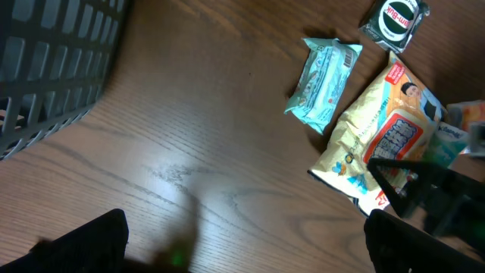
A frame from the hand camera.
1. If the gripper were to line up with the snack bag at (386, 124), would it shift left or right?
It's right for the snack bag at (386, 124).
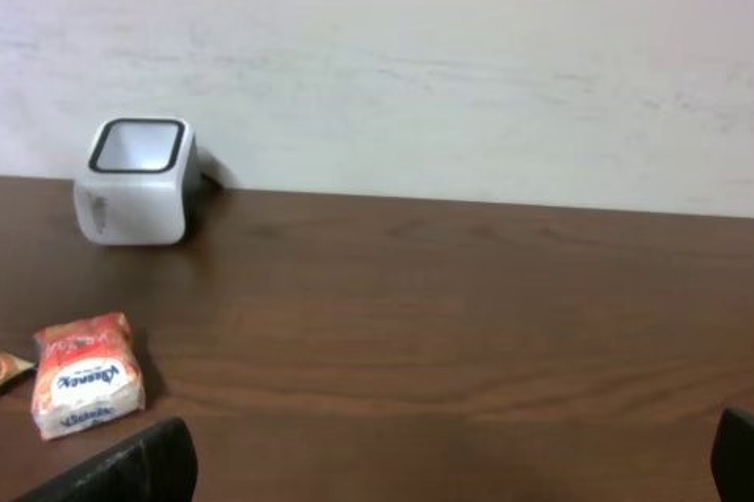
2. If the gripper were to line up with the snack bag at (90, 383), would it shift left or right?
It's left for the snack bag at (90, 383).
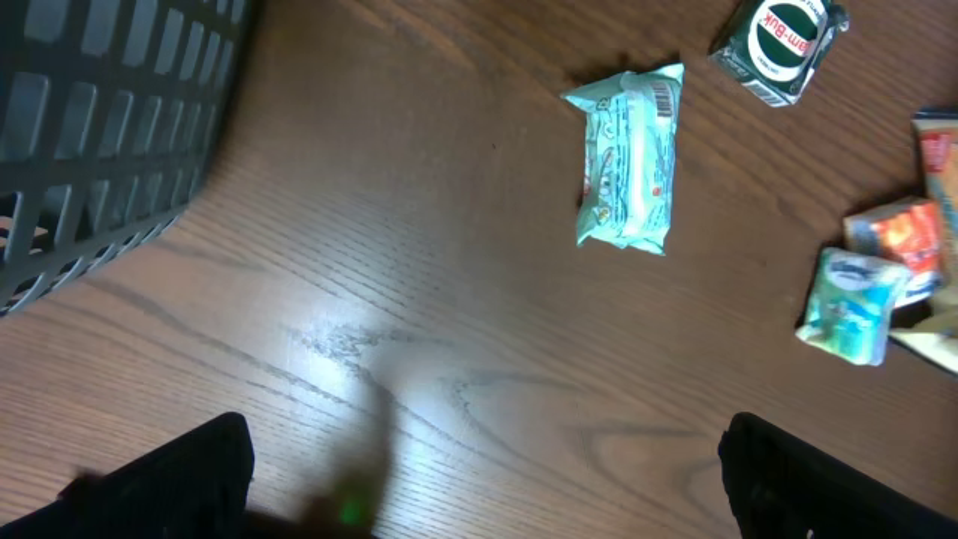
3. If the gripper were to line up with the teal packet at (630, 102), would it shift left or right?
It's right for the teal packet at (630, 102).
